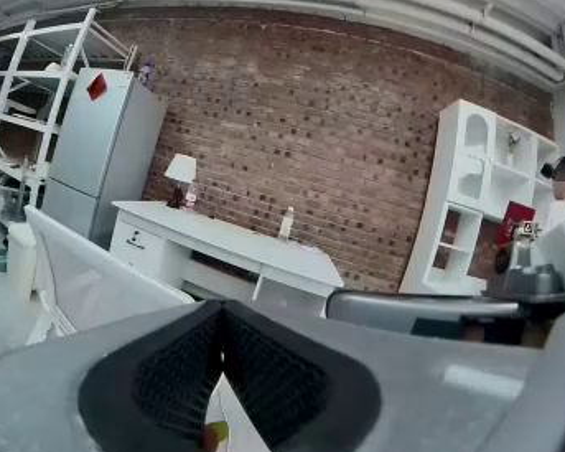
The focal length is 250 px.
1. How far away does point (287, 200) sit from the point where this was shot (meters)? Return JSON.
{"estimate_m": 1.791}
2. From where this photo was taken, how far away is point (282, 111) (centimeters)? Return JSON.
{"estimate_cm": 171.6}
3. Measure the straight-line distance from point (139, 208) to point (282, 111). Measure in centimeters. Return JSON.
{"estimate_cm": 121.2}
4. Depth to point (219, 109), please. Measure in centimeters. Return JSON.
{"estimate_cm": 172.5}
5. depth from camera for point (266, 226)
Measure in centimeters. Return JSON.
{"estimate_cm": 181.5}
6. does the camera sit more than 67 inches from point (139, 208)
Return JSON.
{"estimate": false}
